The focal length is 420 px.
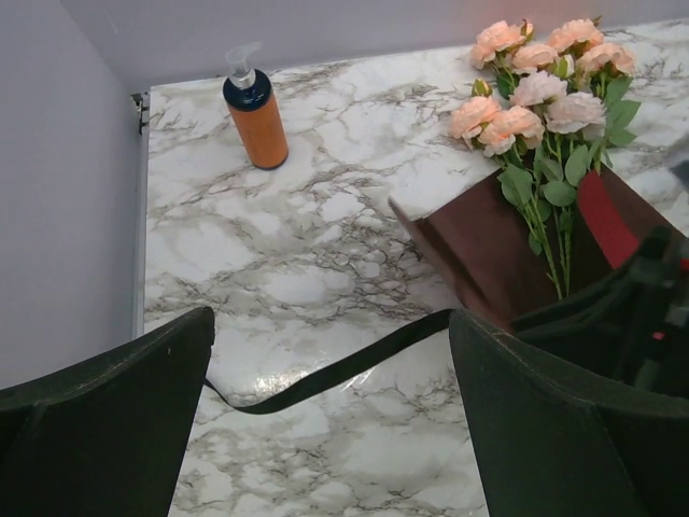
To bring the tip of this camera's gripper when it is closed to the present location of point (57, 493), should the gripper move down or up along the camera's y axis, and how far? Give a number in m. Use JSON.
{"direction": "down", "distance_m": 0.021}

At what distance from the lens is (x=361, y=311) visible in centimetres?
52.2

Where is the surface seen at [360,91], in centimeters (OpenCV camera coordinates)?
(1.9, -26.1, 63.5)

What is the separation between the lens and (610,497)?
6.3 cm

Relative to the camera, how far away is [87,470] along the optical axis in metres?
0.079

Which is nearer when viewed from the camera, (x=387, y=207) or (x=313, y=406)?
(x=313, y=406)

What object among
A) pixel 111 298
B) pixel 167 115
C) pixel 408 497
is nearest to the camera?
pixel 408 497

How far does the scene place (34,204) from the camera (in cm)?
41.3

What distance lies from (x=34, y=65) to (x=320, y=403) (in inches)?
18.99

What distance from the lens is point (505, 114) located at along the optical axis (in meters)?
0.534

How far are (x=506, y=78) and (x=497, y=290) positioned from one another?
0.318m

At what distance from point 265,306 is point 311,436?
16.4 cm

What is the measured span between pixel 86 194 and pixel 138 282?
0.124 metres

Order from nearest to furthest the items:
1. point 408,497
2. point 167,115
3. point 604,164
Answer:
point 408,497
point 604,164
point 167,115

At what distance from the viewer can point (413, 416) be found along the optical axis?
1.576 feet

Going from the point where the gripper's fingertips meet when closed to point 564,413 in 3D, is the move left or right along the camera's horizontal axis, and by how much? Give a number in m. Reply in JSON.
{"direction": "right", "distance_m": 0.044}

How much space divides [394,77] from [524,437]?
642 mm

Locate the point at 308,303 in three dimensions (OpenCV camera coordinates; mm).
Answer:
(-49, 49, 528)

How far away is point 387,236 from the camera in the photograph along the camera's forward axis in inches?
21.84

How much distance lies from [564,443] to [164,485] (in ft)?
0.323

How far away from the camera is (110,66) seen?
60.7cm

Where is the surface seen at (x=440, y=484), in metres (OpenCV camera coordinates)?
(0.102, 0.241, 0.457)

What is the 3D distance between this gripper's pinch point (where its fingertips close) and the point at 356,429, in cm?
37.0

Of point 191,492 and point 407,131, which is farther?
point 407,131

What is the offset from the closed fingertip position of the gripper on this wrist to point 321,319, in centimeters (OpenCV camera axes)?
(-2.6, 5.0, 37.1)

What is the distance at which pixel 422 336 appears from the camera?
20.07 inches

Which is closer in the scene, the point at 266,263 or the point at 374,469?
the point at 374,469
